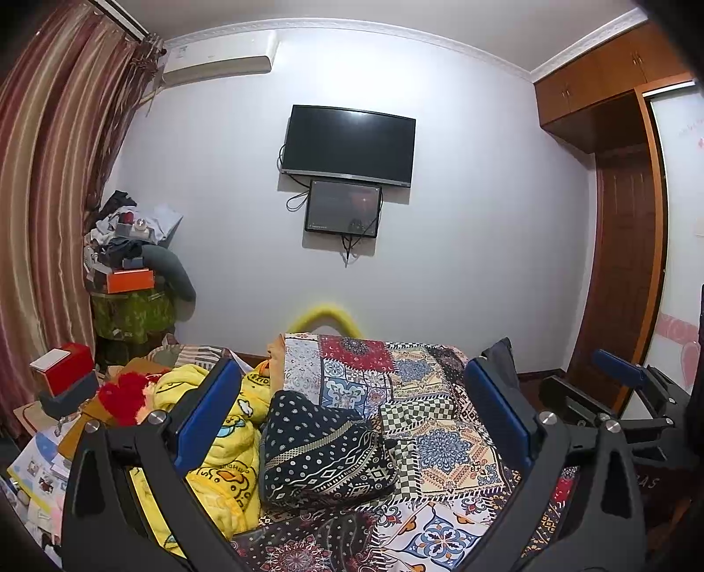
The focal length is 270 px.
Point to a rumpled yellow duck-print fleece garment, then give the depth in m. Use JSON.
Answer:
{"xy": [224, 458], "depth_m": 0.366}

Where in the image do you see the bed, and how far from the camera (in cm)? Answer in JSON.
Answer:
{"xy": [440, 396], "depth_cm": 65.6}

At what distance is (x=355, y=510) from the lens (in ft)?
1.055

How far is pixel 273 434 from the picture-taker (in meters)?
0.398

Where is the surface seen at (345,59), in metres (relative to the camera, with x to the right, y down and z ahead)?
(-0.052, -1.476, 1.317)

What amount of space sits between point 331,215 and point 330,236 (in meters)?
0.143

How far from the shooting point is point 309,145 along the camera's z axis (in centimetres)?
135.6

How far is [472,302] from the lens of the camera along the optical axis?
164.9cm

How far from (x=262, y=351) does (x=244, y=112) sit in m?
1.539

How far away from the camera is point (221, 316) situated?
5.084 feet

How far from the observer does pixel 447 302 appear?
1.636m

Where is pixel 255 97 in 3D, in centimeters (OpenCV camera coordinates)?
(-62.4, -118.8, 133.7)

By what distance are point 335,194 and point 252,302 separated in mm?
806

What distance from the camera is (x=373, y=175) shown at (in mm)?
1410

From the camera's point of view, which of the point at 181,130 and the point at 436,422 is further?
the point at 181,130

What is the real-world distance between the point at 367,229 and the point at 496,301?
3.357 ft

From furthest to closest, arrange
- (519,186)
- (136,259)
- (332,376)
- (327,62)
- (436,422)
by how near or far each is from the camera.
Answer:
(519,186), (327,62), (136,259), (332,376), (436,422)

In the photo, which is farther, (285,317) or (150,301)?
(285,317)

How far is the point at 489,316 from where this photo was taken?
1678 millimetres
